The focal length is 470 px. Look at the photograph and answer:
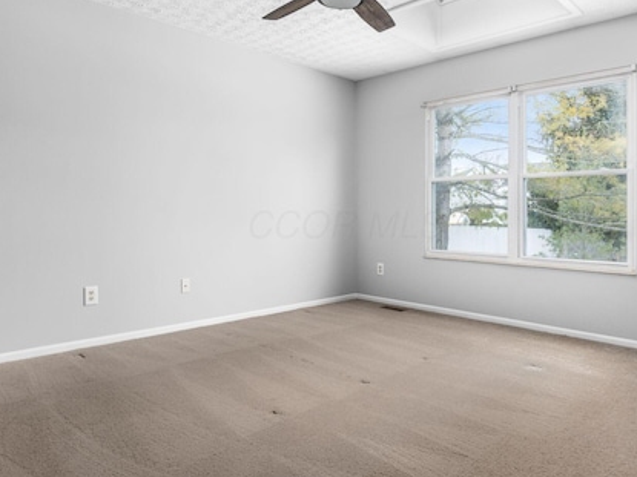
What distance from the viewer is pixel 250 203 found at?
14.7 ft

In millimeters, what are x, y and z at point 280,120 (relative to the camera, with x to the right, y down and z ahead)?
(-375, -1189, 4681)

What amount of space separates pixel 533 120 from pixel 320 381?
288 cm

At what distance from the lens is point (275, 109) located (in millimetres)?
4637

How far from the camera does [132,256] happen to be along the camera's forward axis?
3.77 meters

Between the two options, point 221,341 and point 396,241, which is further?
point 396,241

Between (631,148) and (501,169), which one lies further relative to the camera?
(501,169)

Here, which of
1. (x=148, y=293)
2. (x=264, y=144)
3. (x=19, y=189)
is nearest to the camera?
(x=19, y=189)

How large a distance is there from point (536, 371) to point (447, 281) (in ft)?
5.66

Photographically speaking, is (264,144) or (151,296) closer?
(151,296)

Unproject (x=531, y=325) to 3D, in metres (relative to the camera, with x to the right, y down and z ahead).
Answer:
(1.84, 0.75, 3.94)

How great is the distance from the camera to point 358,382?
2.79 meters

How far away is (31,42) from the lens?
3230 millimetres

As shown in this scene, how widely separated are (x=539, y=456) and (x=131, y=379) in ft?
7.37

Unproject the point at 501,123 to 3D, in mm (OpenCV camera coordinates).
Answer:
(1693, -1066, 4193)

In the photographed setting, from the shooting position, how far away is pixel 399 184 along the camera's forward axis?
5.00m

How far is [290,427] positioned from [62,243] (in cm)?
223

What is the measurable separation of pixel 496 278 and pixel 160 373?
2898 millimetres

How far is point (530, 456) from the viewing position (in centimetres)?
191

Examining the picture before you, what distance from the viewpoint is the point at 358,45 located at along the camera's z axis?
163 inches

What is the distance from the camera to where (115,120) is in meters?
3.63

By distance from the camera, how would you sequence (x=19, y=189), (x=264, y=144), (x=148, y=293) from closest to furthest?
(x=19, y=189) → (x=148, y=293) → (x=264, y=144)

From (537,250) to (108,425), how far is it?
11.2 feet
